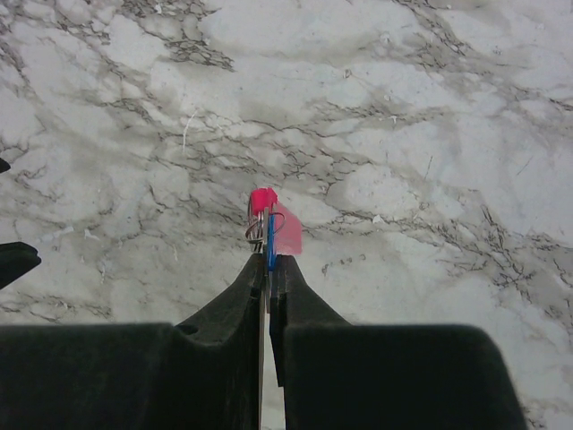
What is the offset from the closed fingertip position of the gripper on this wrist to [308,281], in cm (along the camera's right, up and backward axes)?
(2.6, -4.2, -17.9)

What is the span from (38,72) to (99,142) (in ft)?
0.30

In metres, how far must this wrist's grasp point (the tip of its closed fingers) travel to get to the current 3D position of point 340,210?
0.18

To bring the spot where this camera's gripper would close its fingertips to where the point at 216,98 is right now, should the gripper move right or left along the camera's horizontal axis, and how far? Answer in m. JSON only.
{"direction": "left", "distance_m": 0.060}

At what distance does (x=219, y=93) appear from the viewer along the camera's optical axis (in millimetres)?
324

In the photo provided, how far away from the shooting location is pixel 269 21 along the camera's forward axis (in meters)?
0.32

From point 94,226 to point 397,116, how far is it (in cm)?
30.3

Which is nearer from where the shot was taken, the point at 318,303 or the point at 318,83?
the point at 318,303

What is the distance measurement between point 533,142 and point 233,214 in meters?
0.28

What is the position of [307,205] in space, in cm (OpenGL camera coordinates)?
(1.8, 1.0, -32.4)

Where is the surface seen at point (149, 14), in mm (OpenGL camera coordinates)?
(-128, 187, -324)

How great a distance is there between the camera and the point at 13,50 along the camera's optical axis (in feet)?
1.10

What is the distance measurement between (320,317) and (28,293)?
1.257 ft

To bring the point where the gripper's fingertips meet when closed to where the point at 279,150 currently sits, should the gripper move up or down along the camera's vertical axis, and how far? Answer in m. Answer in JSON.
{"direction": "up", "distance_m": 0.079}

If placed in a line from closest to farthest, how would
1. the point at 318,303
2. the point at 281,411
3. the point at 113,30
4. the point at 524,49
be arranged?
the point at 281,411, the point at 318,303, the point at 524,49, the point at 113,30

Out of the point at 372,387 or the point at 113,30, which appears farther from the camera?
the point at 113,30

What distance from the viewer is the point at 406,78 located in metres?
0.31

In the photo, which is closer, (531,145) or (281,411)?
(281,411)

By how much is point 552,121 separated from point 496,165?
2.37 inches

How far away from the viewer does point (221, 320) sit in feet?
0.27

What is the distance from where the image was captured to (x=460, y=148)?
31.1 cm

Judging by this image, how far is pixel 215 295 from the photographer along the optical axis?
0.34 metres

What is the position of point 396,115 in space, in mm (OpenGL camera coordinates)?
(96, 91, -314)

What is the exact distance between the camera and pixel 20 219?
0.34 meters

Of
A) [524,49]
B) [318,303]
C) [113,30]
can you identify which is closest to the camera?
[318,303]

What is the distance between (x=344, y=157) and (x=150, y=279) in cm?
21.7

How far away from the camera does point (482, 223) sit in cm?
31.4
